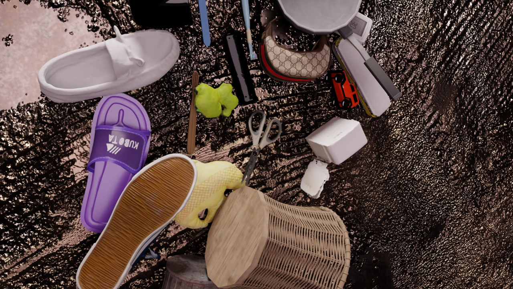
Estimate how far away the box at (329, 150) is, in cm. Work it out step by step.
Edges: (358, 122), (300, 187)
Physical size across the view ~ 19.3 cm
Size in pixels = sqrt((358 - 300)**2 + (187 - 122)**2) = 87 px
Focal length ~ 370 px
Depth = focal length * physical size / size in pixels = 370 * 19.3 / 87 = 82.1 cm
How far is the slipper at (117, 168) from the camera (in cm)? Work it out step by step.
Edges: (118, 93), (101, 231)
Physical size across the view ~ 25.5 cm
Size in pixels = sqrt((118 - 101)**2 + (231 - 93)**2) = 139 px
Depth = focal length * physical size / size in pixels = 370 * 25.5 / 139 = 67.9 cm
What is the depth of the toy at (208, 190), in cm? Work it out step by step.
Edges: (221, 161), (200, 228)
Physical size across the view ~ 14.4 cm
Size in pixels = sqrt((221 - 200)**2 + (228 - 161)**2) = 70 px
Depth = focal length * physical size / size in pixels = 370 * 14.4 / 70 = 76.1 cm
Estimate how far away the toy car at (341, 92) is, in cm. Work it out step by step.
Edges: (336, 70), (349, 109)
Physical size across the view ~ 9.4 cm
Size in pixels = sqrt((349 - 336)**2 + (109 - 70)**2) = 41 px
Depth = focal length * physical size / size in pixels = 370 * 9.4 / 41 = 84.8 cm
